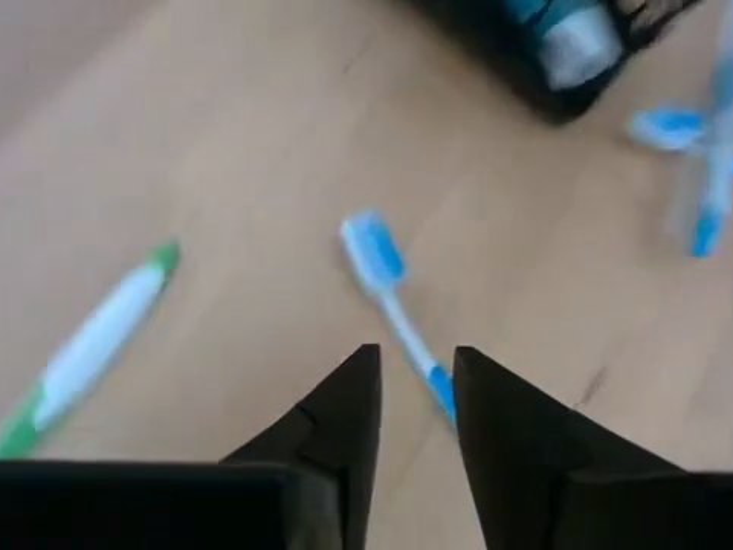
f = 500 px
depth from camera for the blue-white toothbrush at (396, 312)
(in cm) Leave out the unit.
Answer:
19.4
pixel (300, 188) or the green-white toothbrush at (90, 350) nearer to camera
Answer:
green-white toothbrush at (90, 350)
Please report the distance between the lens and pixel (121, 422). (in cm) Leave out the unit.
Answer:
16.7
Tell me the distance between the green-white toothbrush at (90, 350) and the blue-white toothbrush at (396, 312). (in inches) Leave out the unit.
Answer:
4.3
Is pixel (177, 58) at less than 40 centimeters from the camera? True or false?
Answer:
true
